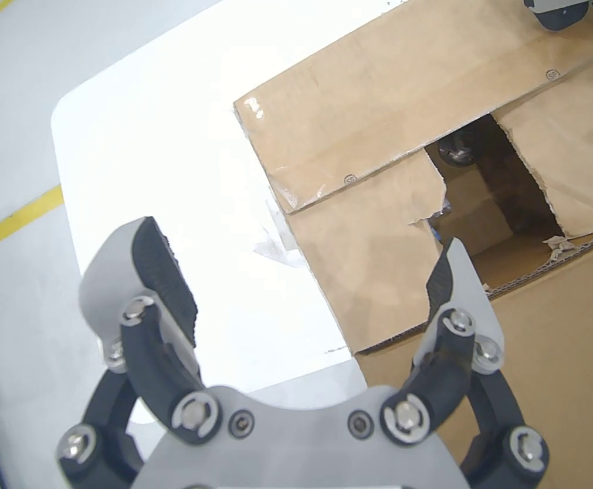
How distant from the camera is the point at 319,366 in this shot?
1.239 feet

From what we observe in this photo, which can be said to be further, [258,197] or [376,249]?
[258,197]

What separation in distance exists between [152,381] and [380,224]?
0.17 m

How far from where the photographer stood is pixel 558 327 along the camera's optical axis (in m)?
0.17

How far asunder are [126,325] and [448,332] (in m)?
0.09

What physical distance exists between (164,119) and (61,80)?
136.1cm

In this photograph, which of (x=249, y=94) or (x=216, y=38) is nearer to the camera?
(x=249, y=94)

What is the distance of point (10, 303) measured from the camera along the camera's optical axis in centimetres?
125.4

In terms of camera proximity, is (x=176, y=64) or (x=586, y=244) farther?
(x=176, y=64)

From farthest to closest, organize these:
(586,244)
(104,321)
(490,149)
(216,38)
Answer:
(216,38)
(490,149)
(586,244)
(104,321)

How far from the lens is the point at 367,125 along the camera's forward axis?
214 mm

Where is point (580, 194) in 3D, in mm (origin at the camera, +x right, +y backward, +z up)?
(201, -181, 34)

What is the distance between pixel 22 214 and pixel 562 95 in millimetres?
1838

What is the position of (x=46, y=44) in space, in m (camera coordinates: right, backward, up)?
(-1.289, -1.289, 1.018)

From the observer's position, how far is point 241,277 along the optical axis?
0.41 metres

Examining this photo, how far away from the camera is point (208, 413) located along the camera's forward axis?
2.51 inches

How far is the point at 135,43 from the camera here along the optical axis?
1179 mm

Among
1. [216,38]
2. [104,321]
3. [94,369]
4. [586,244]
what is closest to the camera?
[104,321]

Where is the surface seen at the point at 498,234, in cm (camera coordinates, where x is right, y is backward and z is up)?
(24.6, -32.8, 1.2)

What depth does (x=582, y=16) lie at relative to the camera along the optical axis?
0.16 meters

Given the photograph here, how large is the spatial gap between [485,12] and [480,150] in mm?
177

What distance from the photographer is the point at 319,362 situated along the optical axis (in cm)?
37.8

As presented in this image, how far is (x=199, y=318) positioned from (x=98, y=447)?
1.216 ft
